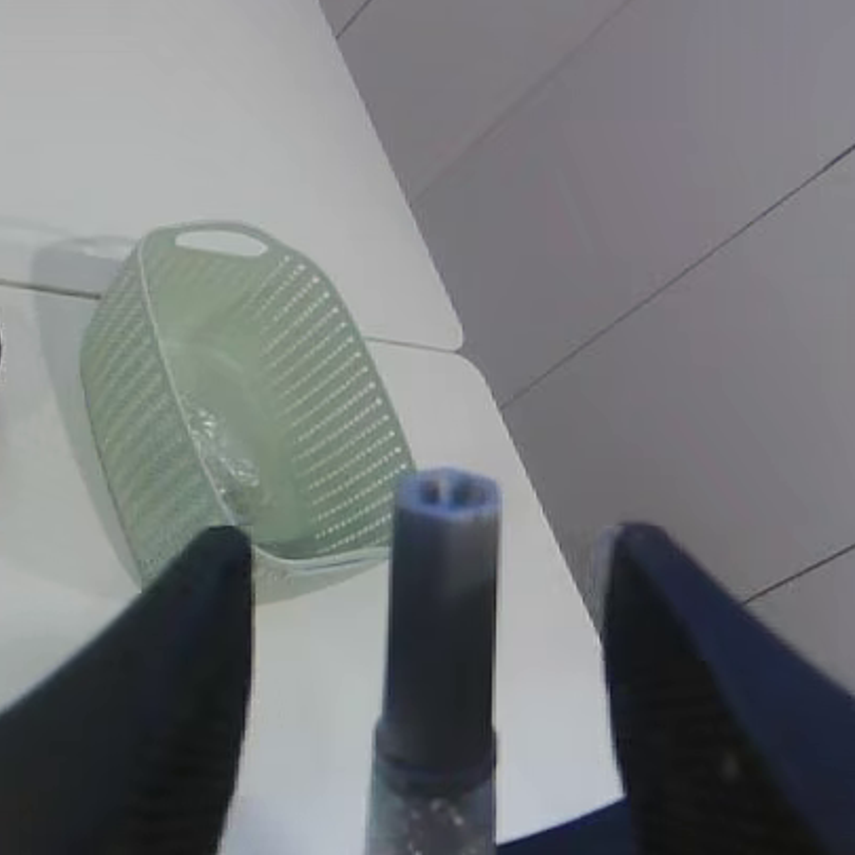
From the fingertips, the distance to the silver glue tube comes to 2.1 cm.
